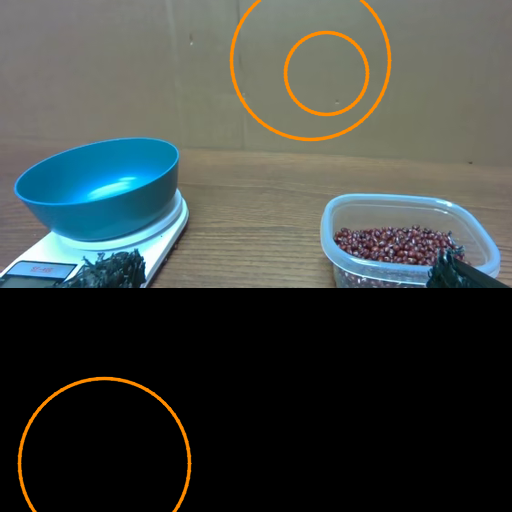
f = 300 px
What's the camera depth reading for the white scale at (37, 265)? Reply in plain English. I'd estimate 31 cm.
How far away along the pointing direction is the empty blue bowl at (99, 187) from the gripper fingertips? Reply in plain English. Around 28 cm to go.
